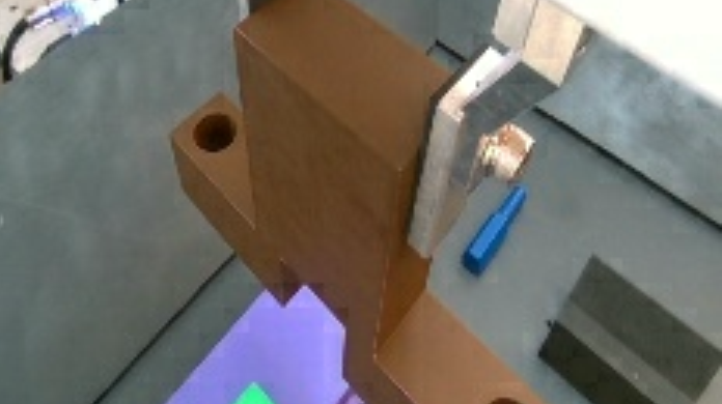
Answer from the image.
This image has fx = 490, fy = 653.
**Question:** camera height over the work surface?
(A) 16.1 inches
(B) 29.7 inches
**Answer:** (A)

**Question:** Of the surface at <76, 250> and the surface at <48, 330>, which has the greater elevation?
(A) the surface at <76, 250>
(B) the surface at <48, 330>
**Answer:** (A)

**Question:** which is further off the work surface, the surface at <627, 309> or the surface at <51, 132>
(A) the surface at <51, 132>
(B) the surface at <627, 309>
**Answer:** (A)

